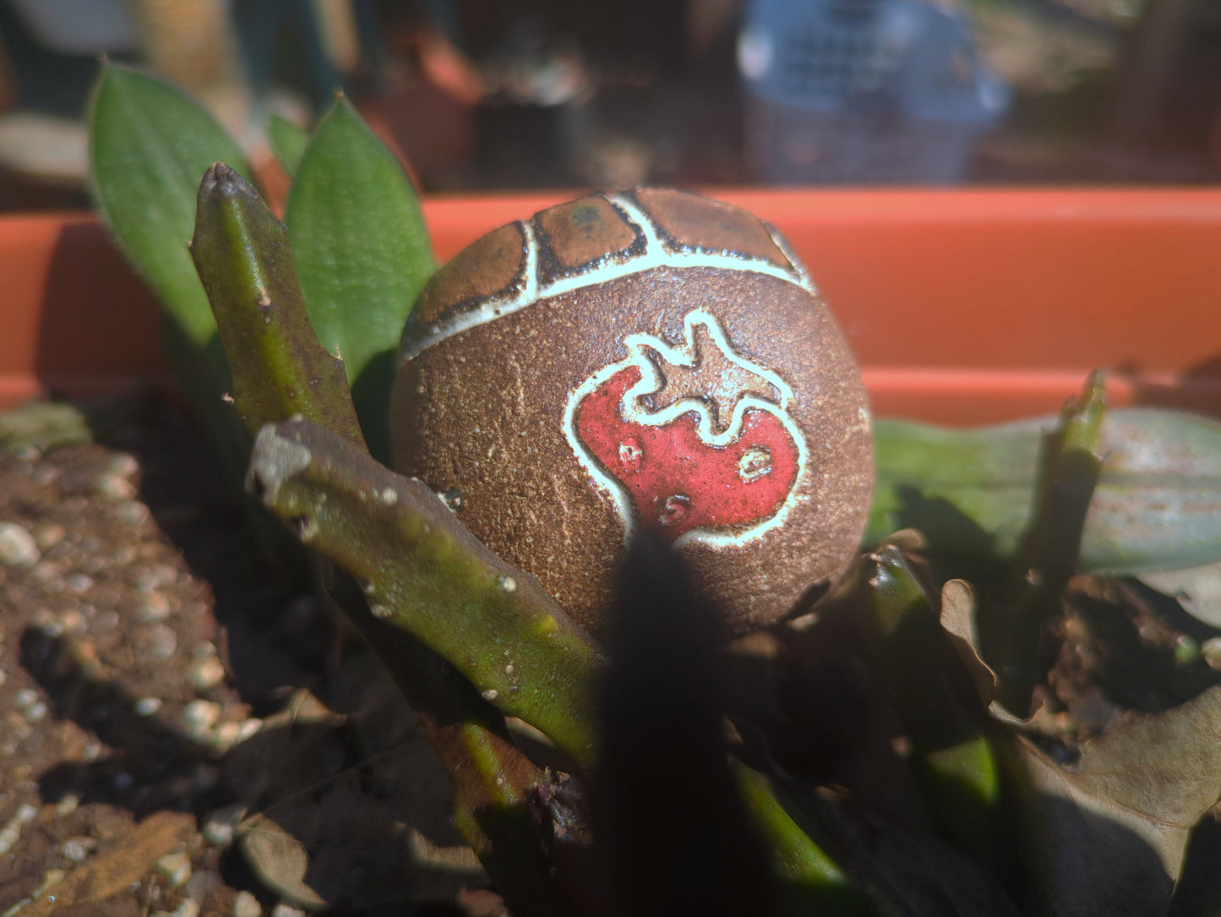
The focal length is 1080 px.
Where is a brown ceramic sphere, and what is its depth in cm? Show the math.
Location: (640, 402)
Endpoints: (413, 314), (867, 490)
Size in pixels = √((867 - 413)² + (490 - 314)²) = 487 px
True size ≈ 6.6 cm
Distance = focal length · true size / size in pixels = 1080 · 6.6 / 487 = 14.6 cm
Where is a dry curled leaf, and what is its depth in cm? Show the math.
Location: (966, 635)
Endpoints: (950, 580), (988, 702)
Size in pixels = √((988 - 950)² + (702 - 580)²) = 128 px
True size ≈ 1.6 cm
Distance = focal length · true size / size in pixels = 1080 · 1.6 / 128 = 13.5 cm
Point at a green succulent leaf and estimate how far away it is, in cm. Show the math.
Location: (162, 226)
Endpoints: (126, 68), (265, 545)
Size in pixels = √((265 - 126)² + (545 - 68)²) = 497 px
True size ≈ 8.2 cm
Distance = focal length · true size / size in pixels = 1080 · 8.2 / 497 = 17.8 cm
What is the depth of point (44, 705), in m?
0.168
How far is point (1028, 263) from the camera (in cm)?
21.2
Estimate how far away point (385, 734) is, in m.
0.163
